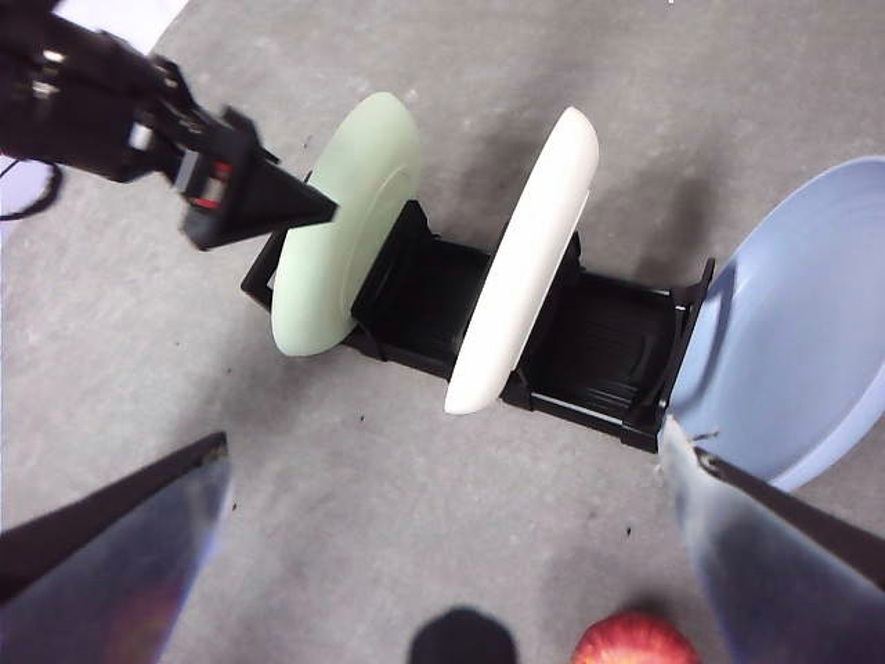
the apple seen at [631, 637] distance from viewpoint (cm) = 5.4
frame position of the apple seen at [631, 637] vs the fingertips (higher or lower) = lower
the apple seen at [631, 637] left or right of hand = right
